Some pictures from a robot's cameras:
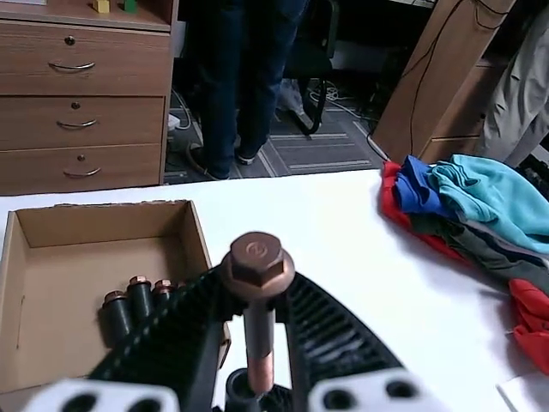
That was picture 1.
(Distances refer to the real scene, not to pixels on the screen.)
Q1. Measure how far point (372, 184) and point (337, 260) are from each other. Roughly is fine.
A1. Estimated: 179 mm.

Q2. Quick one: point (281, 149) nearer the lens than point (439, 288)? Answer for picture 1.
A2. nope

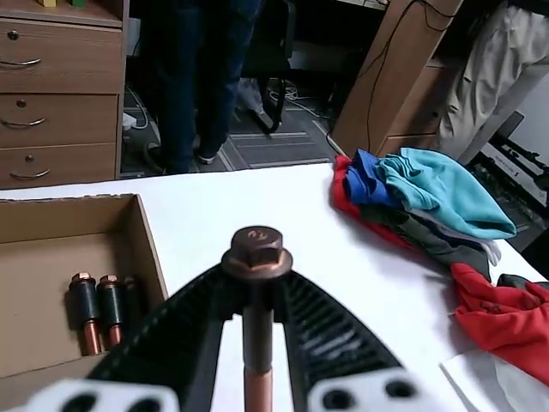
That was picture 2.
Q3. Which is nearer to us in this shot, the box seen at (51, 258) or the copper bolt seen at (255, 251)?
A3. the copper bolt

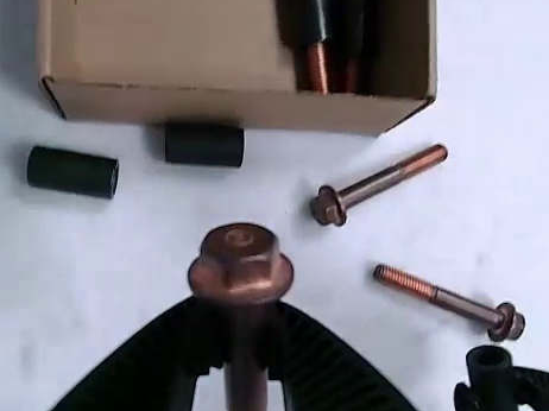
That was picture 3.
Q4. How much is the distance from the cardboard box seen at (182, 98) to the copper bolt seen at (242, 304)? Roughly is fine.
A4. Looks like 135 mm.

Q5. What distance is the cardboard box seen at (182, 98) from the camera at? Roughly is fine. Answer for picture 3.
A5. Depth: 230 mm.

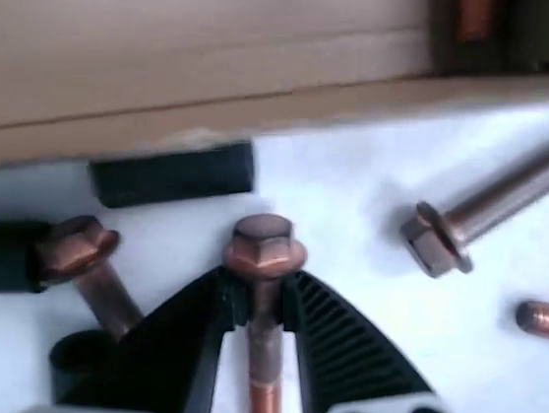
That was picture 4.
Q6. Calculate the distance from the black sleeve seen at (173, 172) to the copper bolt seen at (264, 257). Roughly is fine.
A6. The distance is about 31 mm.

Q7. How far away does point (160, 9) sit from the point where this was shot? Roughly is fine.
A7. Roughly 107 mm from the viewpoint.

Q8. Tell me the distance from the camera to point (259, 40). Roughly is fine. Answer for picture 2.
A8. 1990 mm.

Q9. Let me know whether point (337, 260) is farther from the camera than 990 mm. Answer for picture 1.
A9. nope

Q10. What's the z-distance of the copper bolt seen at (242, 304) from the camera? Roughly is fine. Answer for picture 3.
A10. About 117 mm from the camera.

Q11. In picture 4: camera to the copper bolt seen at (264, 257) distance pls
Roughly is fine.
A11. Maybe 113 mm.

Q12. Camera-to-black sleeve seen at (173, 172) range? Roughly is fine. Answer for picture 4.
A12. Its depth is about 103 mm.

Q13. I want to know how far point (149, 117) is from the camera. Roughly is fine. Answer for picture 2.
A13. Somewhere near 1993 mm.

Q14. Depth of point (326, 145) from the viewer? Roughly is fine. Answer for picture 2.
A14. Approximately 2363 mm.

